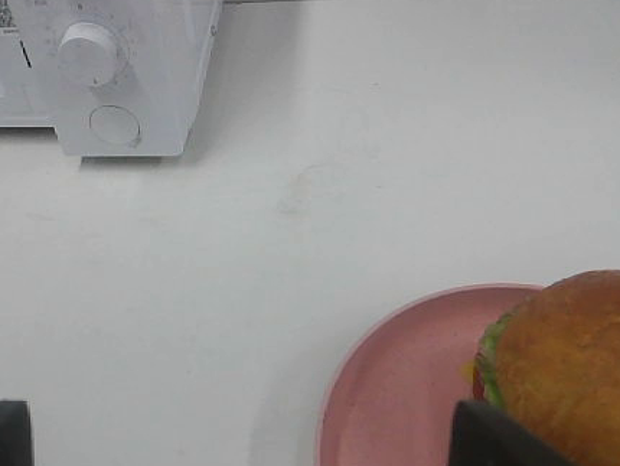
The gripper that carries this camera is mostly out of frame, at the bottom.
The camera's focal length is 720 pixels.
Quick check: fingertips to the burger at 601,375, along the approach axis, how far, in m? 0.117 m
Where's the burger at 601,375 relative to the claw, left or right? right
